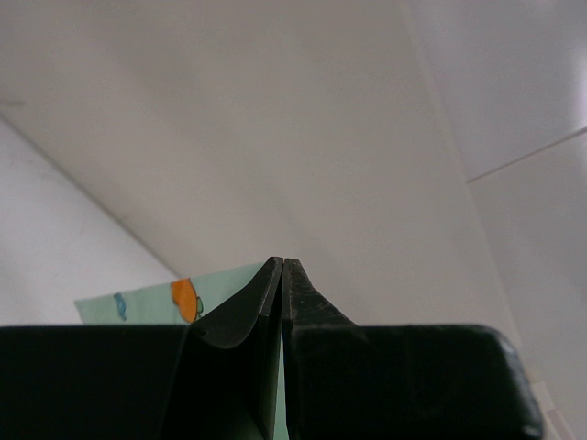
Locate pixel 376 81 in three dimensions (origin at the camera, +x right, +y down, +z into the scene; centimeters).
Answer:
(11.1, -19.9, 49.3)

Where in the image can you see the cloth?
[147,298]

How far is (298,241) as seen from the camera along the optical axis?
2.167 feet

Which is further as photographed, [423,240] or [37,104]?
[423,240]

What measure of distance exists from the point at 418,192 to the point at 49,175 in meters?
0.602

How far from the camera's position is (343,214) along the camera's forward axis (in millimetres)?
625

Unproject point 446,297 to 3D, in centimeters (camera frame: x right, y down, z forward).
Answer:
(31.7, 15.3, 75.4)

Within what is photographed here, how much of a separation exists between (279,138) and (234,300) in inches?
18.66

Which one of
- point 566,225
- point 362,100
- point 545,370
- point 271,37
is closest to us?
point 271,37

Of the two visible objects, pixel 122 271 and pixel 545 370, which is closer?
pixel 122 271

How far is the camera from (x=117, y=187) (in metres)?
0.592

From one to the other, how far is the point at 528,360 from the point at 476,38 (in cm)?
81.0

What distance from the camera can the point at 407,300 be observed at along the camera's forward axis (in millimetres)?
756

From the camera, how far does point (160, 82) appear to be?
0.496 m

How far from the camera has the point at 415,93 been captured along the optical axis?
19.83 inches

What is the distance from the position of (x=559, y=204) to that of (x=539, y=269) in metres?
0.157

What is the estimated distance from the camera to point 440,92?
1.654 feet

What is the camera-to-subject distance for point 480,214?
2.065 feet
